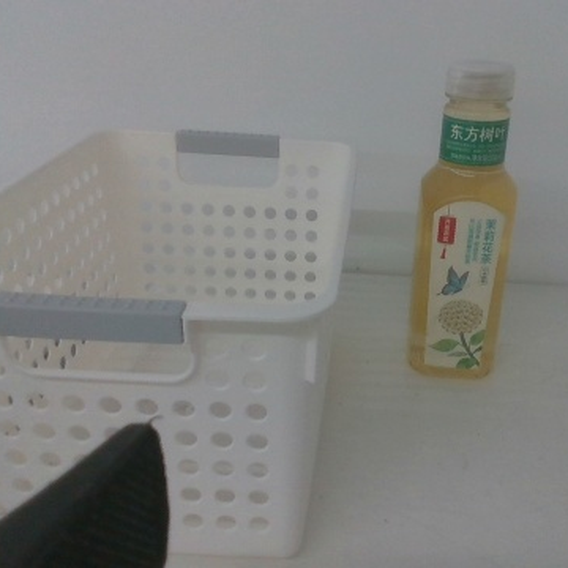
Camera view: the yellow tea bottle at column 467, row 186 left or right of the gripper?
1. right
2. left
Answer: 1
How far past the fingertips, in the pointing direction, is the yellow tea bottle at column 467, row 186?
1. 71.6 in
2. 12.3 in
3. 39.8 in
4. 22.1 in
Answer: 2
